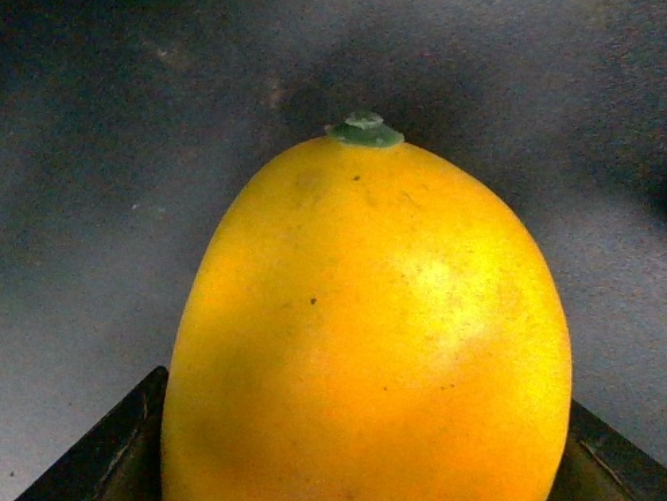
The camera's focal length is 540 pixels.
### What distance is the mango located at x=368, y=369 from the camera at?
66 mm

### What distance is there between the green stem stub located at x=364, y=131 and point x=295, y=80?
33 mm

### Depth to point x=49, y=144, please.
115 mm

### What's the depth to the green stem stub located at x=364, y=131?
79 mm

### How far is point x=295, y=80 from me, looking through this camera?
105 mm

### how far is point x=169, y=15 from the mango located at x=368, y=369 in real life
80 mm

### In terms of distance to the camera, which is greater: point x=225, y=16 or point x=382, y=216?
Point x=225, y=16

